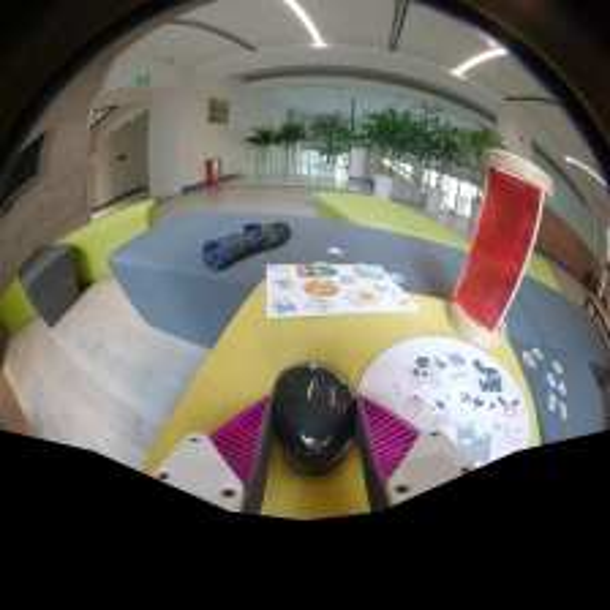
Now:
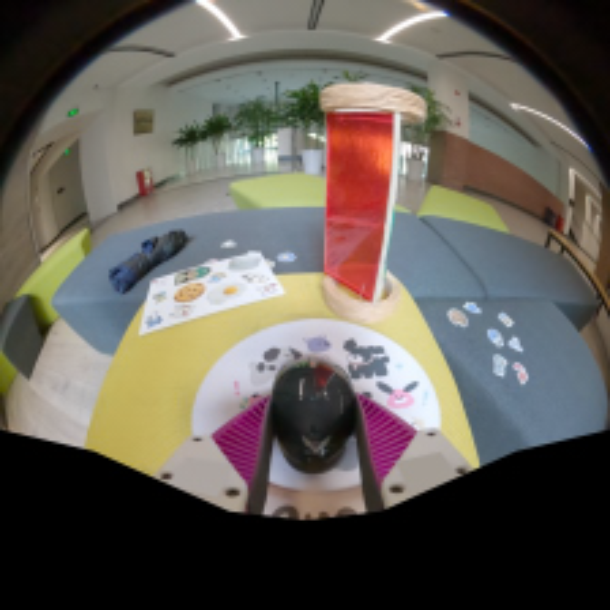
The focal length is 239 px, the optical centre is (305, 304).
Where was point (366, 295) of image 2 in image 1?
[489, 326]
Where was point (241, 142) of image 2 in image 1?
[312, 154]
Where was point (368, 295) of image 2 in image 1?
[491, 326]
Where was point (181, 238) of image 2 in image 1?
[284, 232]
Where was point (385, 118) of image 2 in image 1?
[534, 191]
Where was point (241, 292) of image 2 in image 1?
[378, 300]
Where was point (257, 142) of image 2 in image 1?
[329, 158]
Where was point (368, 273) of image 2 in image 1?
[496, 308]
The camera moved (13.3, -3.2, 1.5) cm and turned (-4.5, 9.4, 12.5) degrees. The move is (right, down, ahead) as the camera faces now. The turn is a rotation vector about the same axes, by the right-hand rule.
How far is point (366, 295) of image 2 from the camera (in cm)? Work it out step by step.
Match in image 1: (489, 326)
Lens distortion: too large to triangulate
Estimated depth: about 27.1 cm
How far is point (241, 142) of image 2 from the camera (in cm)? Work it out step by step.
Match in image 1: (312, 154)
Lens distortion: too large to triangulate
Estimated depth: about 475.1 cm
